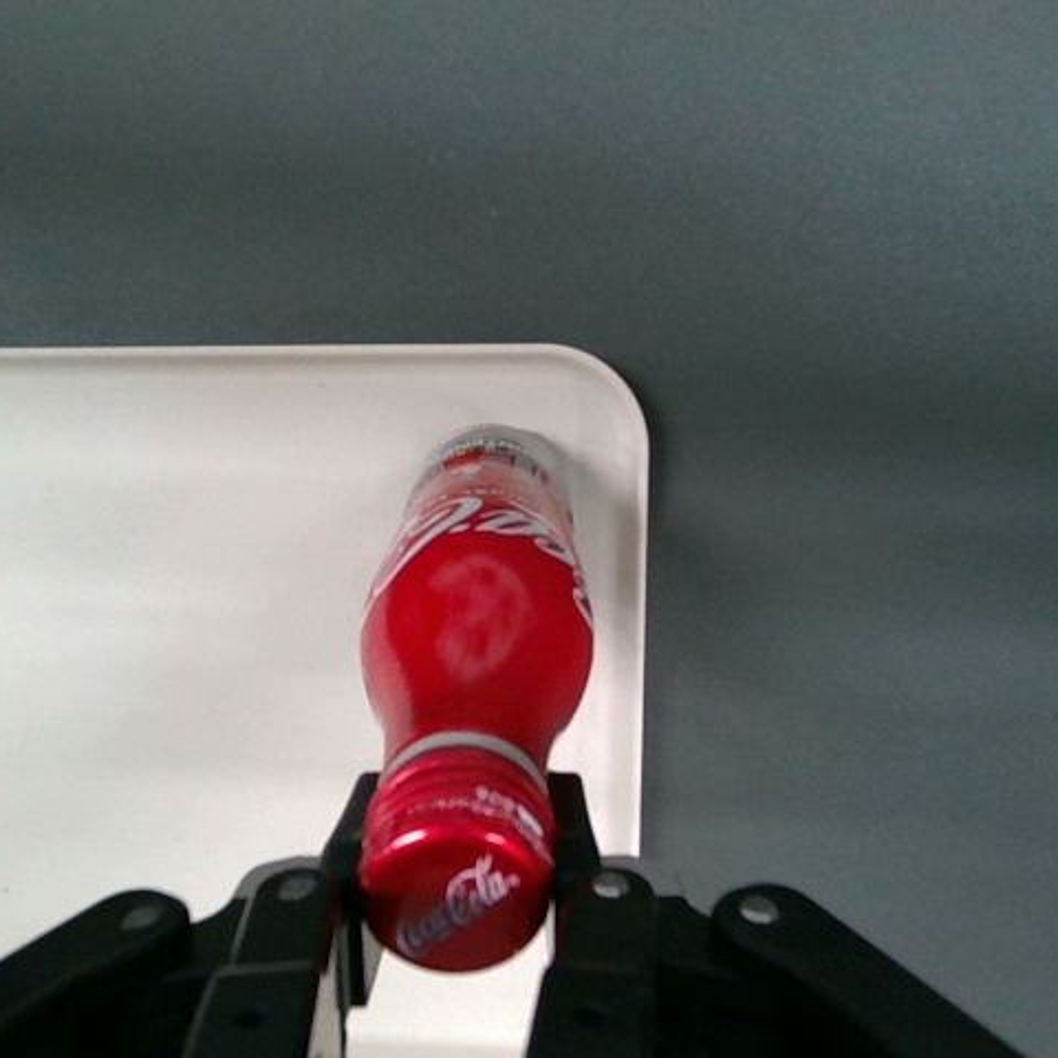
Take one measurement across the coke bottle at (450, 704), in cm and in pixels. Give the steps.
Real span ~ 3.9 cm
Opposite edges: (371, 704), (578, 704)
Span in pixels = 578 - 371 = 207 px
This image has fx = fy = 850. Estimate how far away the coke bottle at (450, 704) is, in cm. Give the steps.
Depth = focal length * real span / span in pixels = 850 * 3.9 / 207 = 16.0 cm
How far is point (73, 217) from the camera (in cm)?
29.4
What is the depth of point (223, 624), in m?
0.308
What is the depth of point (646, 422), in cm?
29.2
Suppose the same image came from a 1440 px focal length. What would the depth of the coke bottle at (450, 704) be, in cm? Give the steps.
Depth = focal length * real span / span in pixels = 1440 * 3.9 / 207 = 27.1 cm
